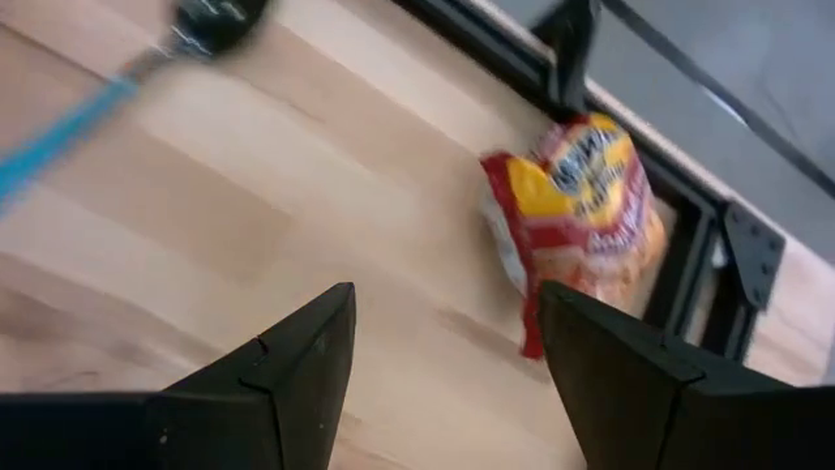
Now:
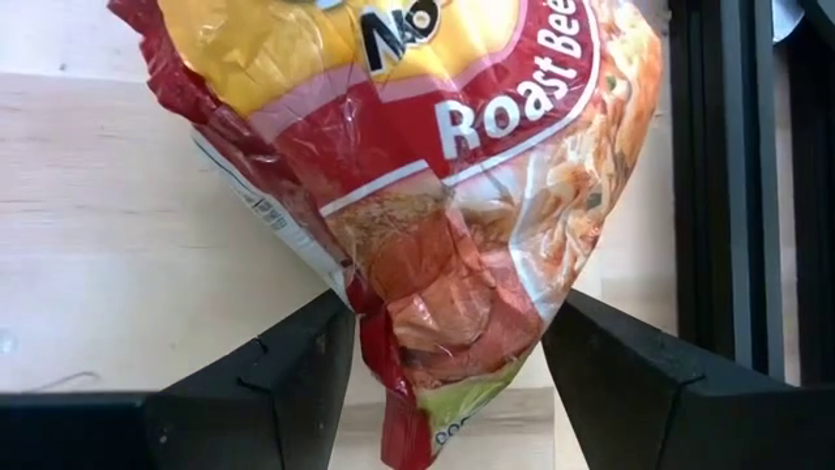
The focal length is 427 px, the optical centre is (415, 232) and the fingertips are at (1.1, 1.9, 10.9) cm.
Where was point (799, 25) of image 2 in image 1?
[725, 265]
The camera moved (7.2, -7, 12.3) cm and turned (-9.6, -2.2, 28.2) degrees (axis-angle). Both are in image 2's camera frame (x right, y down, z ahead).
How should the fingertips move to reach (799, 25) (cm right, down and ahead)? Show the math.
In image 1: (725, 265)
Lens distortion: too large to triangulate
Depth ~ 15.3 cm
Right of the camera ~ 13.9 cm
Down from the camera ~ -7.5 cm
From the fingertips = (right, down, depth) - fingertips = (13.9, -7.5, 15.3) - (1.1, 1.9, 10.9) = (12.8, -9.4, 4.4) cm
If I closed now, would that point be between the fingertips? no
